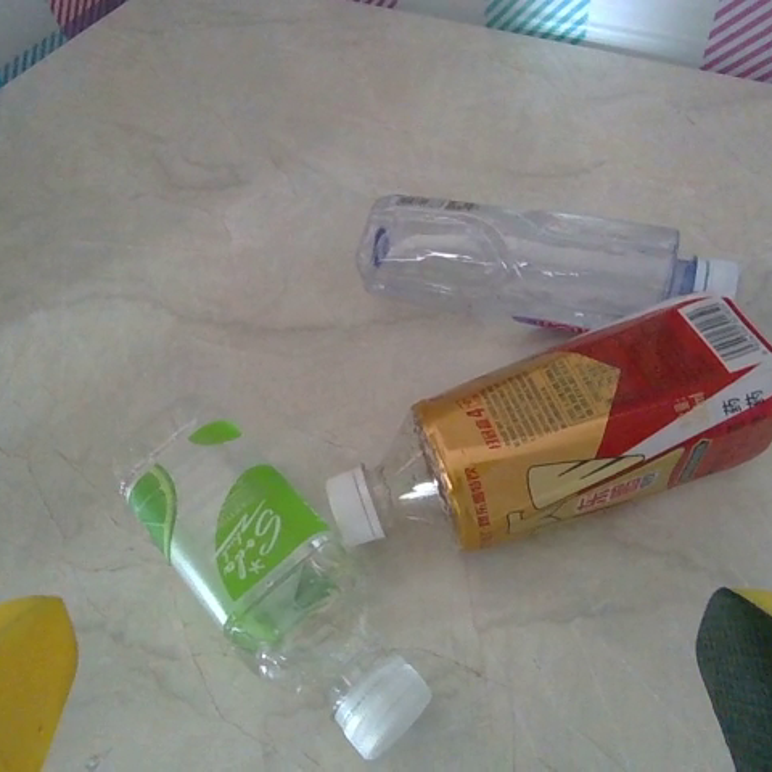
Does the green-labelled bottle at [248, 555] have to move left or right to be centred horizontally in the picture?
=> right
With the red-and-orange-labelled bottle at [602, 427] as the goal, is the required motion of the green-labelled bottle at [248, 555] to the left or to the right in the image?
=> right
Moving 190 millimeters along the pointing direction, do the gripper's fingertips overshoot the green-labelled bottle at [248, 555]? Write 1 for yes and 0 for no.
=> 1
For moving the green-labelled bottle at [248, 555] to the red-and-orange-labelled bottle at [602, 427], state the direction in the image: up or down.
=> up
